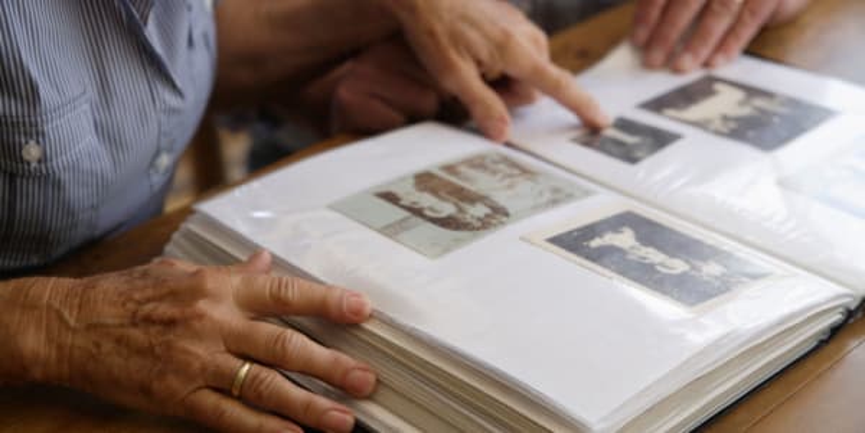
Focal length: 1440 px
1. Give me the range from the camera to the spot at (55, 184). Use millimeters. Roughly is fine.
816
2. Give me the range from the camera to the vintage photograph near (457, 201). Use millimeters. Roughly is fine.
791
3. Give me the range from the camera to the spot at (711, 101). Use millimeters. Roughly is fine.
934
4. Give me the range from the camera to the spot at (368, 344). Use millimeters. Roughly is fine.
692
